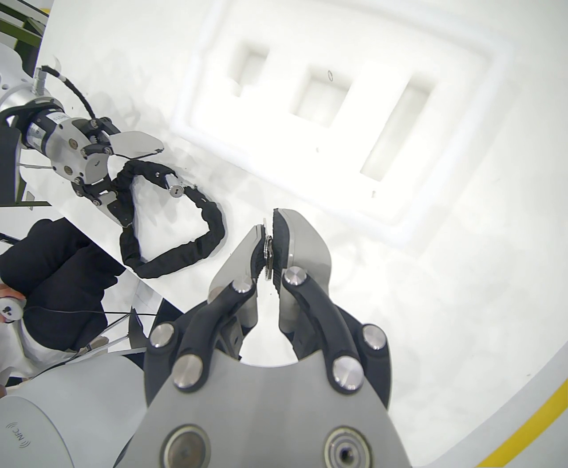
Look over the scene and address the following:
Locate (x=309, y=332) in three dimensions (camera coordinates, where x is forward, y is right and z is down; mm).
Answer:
(75, 12, 37)

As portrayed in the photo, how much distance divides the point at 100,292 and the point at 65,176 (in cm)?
49.9

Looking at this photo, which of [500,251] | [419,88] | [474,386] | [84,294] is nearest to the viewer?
[419,88]

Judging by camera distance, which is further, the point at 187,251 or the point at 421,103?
the point at 187,251

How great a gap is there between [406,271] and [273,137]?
21.8 centimetres

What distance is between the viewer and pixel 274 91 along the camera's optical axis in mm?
227

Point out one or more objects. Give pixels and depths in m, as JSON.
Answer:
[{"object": "keyhole", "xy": [175, 191], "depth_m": 0.274}]

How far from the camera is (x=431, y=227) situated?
0.23m

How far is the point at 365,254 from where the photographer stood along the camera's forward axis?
253 mm

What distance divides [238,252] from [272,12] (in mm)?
266

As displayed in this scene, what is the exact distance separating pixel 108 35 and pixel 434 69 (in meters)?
0.50

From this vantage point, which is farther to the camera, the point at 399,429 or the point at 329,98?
the point at 399,429

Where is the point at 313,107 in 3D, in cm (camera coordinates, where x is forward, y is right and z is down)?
(21.9, 4.0, -12.6)

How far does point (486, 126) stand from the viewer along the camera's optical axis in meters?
0.20

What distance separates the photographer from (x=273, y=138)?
0.23 metres

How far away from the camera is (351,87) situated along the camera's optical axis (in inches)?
7.96

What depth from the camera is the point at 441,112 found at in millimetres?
181

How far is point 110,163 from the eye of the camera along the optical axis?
36.4 cm
